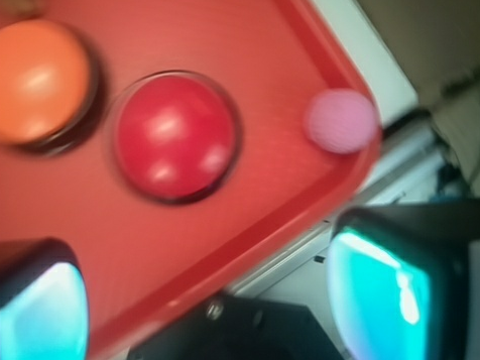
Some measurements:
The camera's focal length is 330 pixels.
[request] Should the operator aim the camera further right or left to frame the pink ball in the middle?
[reply] right
[request] For someone facing the camera, would it be right to tell them the red button near (176, 125) is on their left compared to the orange button near (26, 84)?
[reply] yes
[request] Shooting from very close at one fixed distance, which of the pink ball or the red button near (176, 125) would need more photos stitched together to cover all of it?
[reply] the red button
[request] Starting at the pink ball and applying the offset to the orange button near (26, 84) twice, on which side of the orange button near (26, 84) do you land, left or right?
[reply] left
[request] Would a sticker reading 'bigger of the pair' be misplaced if it went on the red button near (176, 125) rather than the pink ball?
[reply] no
